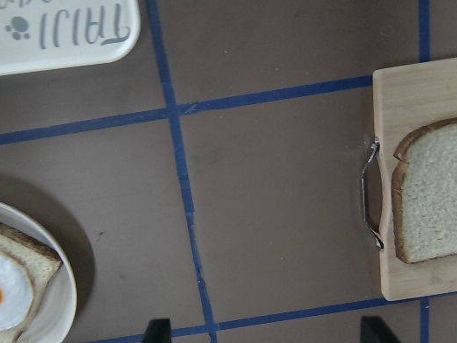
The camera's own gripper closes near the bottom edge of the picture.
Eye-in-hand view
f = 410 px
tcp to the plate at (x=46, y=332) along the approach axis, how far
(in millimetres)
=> around 258 millimetres
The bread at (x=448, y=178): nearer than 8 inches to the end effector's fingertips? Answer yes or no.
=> no
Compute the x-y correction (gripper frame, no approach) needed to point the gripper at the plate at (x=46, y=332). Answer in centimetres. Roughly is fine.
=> 21 centimetres to the left, 12 centimetres down
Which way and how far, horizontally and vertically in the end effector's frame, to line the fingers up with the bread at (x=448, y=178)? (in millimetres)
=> 191 millimetres to the right, 41 millimetres up
